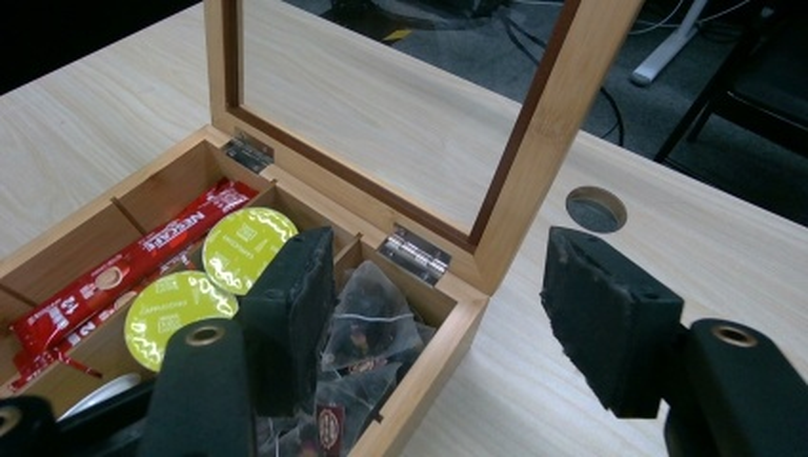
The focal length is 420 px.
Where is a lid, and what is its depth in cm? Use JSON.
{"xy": [452, 153], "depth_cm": 21.2}
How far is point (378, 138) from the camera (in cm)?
23.2
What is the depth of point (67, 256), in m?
0.244
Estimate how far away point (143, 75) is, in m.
0.447
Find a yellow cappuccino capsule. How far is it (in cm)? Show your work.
Pixel: (248, 237)
Edges: (212, 281), (272, 209)
Apparent size = √((272 − 212)² + (281 − 209)²) = 94 px
Physical size ≈ 5.2 cm
Distance from the camera = focal length × physical size ÷ apparent size = 420 × 5.2 ÷ 94 = 23.2 cm
